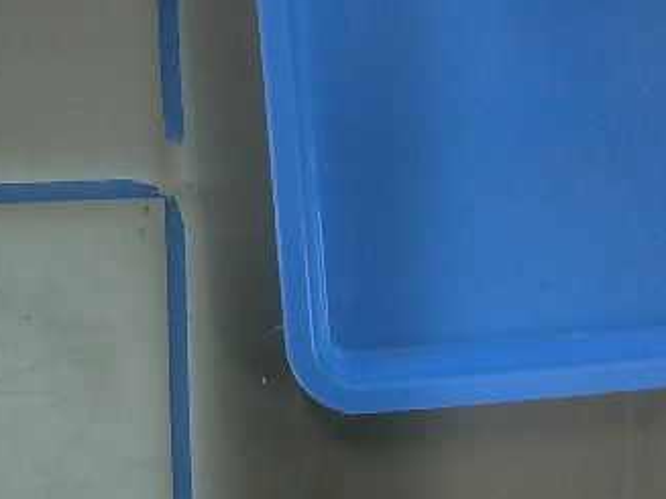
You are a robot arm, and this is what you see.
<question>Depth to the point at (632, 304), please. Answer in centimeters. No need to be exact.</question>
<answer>52</answer>
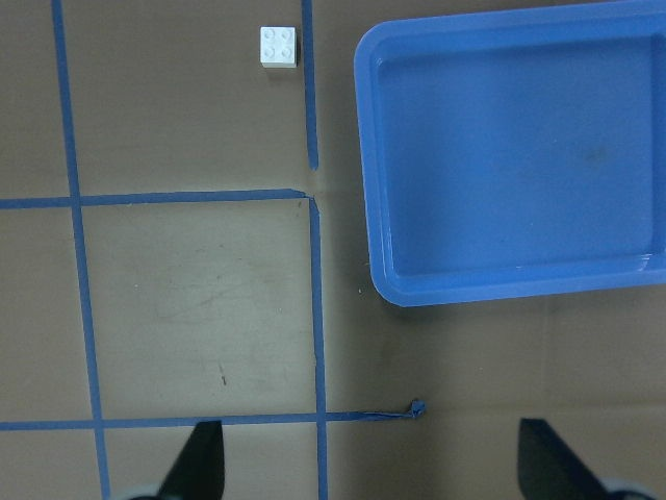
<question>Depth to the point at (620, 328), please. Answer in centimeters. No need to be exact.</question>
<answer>51</answer>
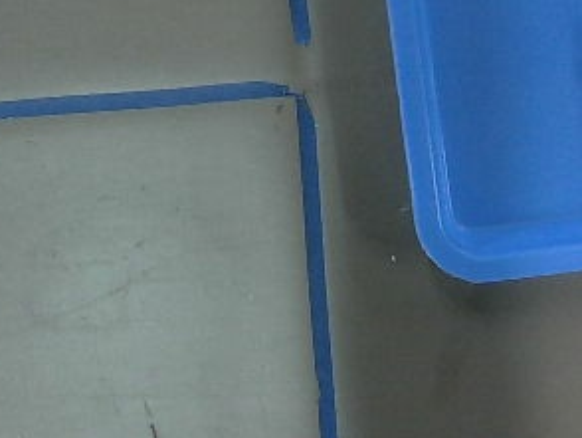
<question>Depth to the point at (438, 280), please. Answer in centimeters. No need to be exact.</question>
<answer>54</answer>
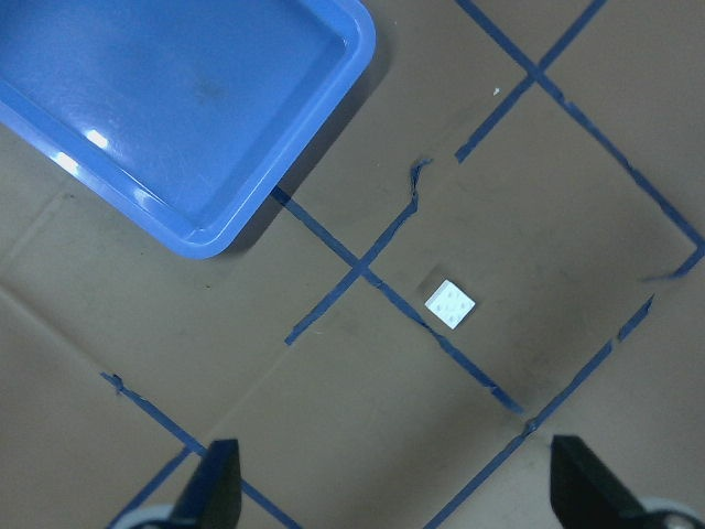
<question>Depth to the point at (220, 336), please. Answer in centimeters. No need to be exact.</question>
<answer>49</answer>
